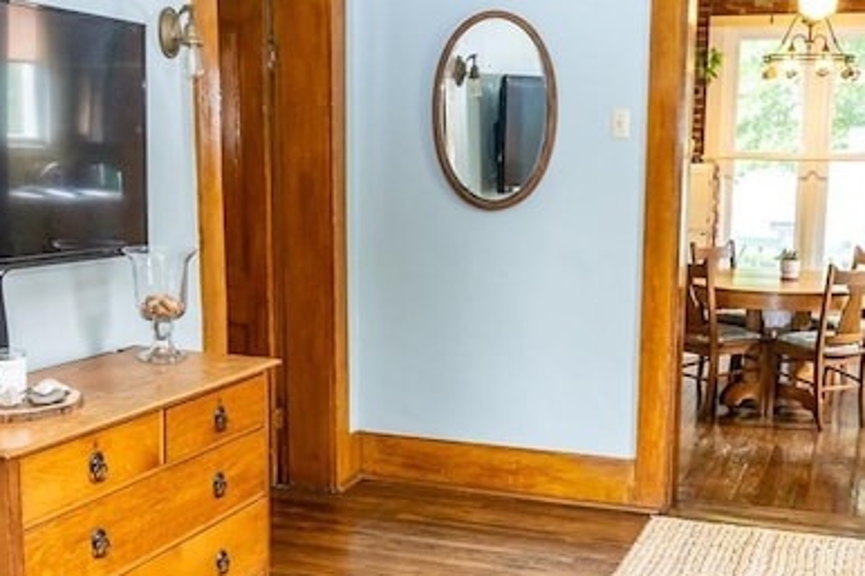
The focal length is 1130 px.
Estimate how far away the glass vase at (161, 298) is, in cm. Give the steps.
Edges: (161, 248), (163, 363)
Real size ≈ 29.3 cm
Size in the image = √((163 − 161)² + (363 − 248)²) = 115 px
Depth = focal length × real size / size in the image = 1130 × 29.3 / 115 = 287.9 cm
